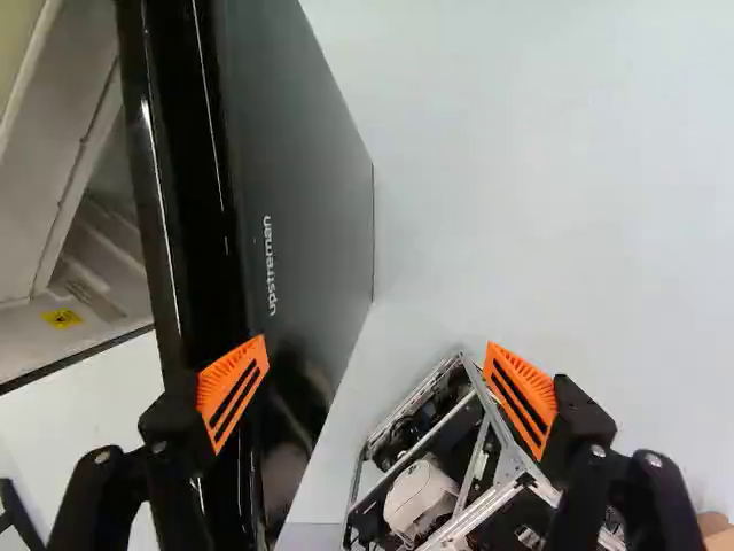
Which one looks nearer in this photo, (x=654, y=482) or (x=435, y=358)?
(x=654, y=482)

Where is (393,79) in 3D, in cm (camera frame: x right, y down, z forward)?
(5.2, -62.8, 82.2)

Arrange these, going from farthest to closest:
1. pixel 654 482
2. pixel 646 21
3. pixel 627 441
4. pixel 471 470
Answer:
pixel 627 441 → pixel 646 21 → pixel 471 470 → pixel 654 482

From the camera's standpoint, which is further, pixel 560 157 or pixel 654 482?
pixel 560 157

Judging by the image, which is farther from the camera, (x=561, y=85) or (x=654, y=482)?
(x=561, y=85)

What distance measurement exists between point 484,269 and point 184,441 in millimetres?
912

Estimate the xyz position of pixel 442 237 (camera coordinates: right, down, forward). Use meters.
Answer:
(0.213, -0.166, 0.895)

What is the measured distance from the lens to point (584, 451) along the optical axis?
0.103 m

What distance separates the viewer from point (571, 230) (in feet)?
2.809

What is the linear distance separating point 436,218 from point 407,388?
611 mm

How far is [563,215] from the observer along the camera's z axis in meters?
0.850

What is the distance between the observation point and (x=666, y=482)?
0.292 feet

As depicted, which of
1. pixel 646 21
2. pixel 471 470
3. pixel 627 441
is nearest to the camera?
pixel 471 470

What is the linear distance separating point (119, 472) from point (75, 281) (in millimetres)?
441

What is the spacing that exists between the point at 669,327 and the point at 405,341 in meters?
0.874

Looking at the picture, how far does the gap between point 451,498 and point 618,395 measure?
2.550ft

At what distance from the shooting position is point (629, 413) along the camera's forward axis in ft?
3.105

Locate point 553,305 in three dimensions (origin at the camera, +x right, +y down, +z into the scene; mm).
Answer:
(585, 60, 903)

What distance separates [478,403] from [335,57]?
106.4 cm

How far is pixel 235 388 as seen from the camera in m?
0.140

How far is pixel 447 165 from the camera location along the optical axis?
0.856m

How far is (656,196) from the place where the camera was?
2.673 feet

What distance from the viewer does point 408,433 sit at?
0.913 metres
